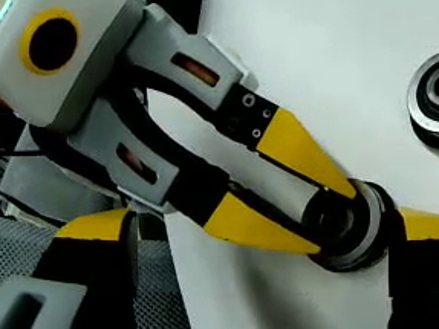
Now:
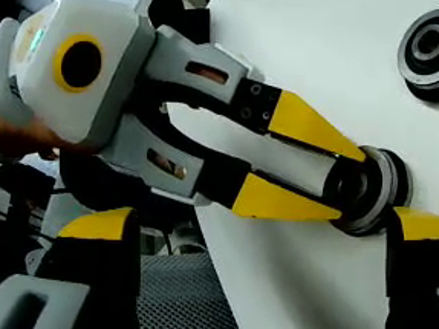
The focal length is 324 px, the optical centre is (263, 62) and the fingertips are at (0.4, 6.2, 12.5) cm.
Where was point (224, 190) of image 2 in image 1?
[197, 205]
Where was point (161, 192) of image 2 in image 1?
[128, 192]
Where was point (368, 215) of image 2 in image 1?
[351, 253]
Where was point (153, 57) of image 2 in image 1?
[138, 39]
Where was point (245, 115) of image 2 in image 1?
[232, 127]
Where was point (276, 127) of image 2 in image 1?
[264, 148]
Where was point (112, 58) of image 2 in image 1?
[89, 40]
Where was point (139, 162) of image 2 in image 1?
[108, 156]
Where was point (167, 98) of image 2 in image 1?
[148, 85]
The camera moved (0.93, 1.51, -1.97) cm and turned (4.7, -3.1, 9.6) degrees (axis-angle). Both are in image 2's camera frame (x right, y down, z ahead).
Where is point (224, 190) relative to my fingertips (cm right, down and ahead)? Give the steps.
Match in image 1: (197, 205)
Lens distortion: too large to triangulate
Depth ≈ 13.8 cm
Right of the camera ≈ -1.8 cm
Down from the camera ≈ 5.8 cm
Offset = (right, down, depth) − fingertips = (-1.8, 5.8, 13.8) − (0.4, 6.2, 12.5) = (-2.2, -0.4, 1.3) cm
Between the fingers? maybe
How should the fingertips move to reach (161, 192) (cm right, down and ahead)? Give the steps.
Match in image 1: (128, 192)
Lens distortion: too large to triangulate
Depth ≈ 15.1 cm
Right of the camera ≈ -5.2 cm
Down from the camera ≈ 6.6 cm
Offset = (right, down, depth) − fingertips = (-5.2, 6.6, 15.1) − (0.4, 6.2, 12.5) = (-5.6, 0.4, 2.6) cm
Between the fingers? no
